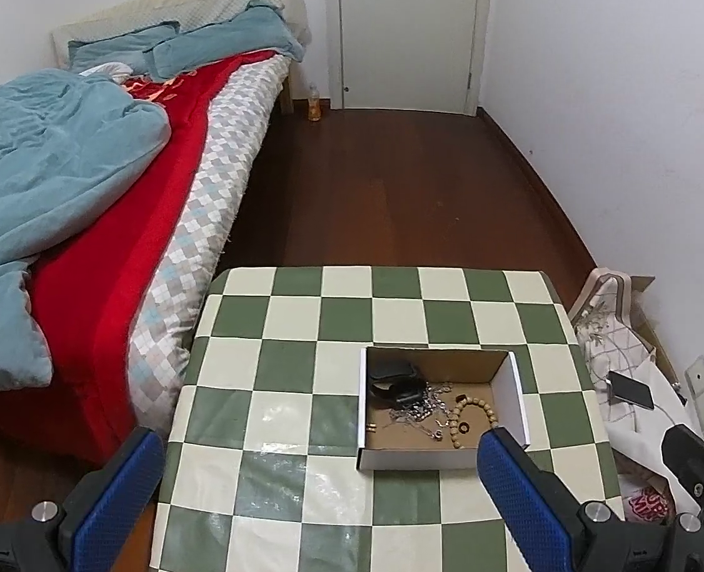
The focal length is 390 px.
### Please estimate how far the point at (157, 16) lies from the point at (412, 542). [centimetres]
244.0 centimetres.

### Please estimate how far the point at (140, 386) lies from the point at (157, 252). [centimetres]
23.1 centimetres.

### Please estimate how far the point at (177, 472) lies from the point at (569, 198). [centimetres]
155.3 centimetres.

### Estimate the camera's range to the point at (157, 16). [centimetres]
154.9 centimetres.

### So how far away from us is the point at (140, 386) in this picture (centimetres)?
44.8 centimetres.

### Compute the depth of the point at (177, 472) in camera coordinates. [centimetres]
36.3 centimetres.

